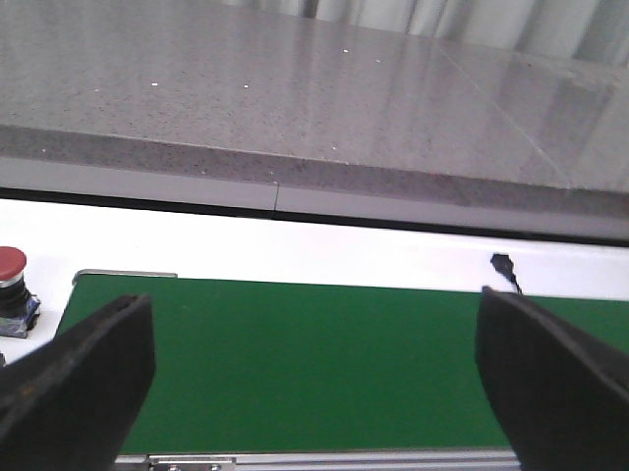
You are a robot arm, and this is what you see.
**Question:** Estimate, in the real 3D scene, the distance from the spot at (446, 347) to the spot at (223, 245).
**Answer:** Around 27.1 cm, point to point.

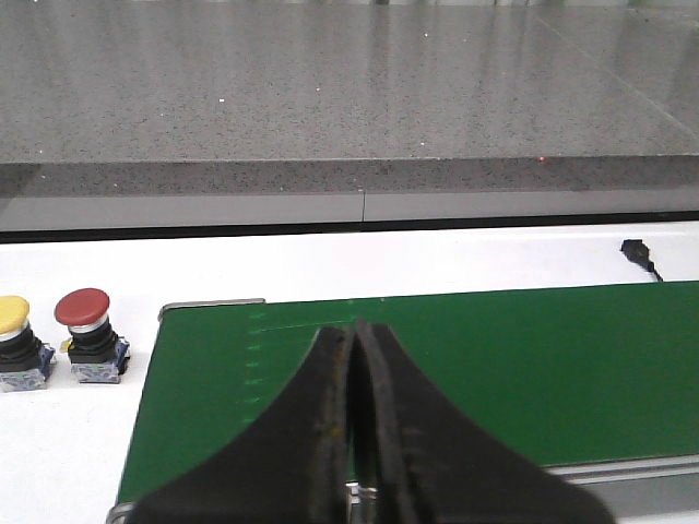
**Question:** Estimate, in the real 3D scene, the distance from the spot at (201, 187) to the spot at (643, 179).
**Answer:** Around 47.3 cm, point to point.

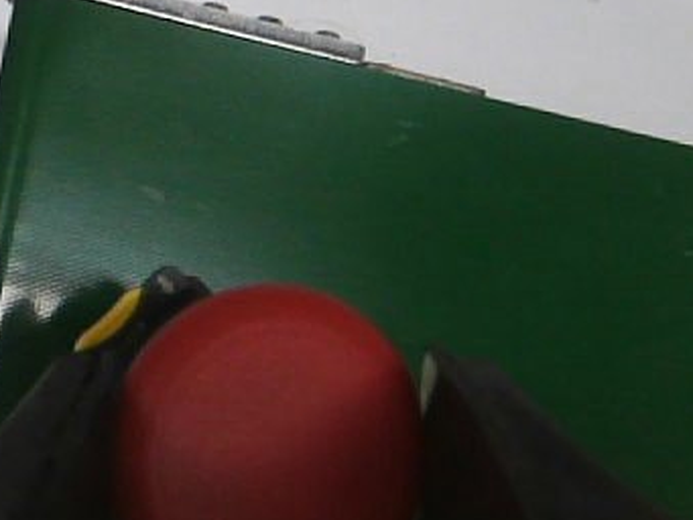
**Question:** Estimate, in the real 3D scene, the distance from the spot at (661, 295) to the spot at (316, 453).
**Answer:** Around 16.0 cm, point to point.

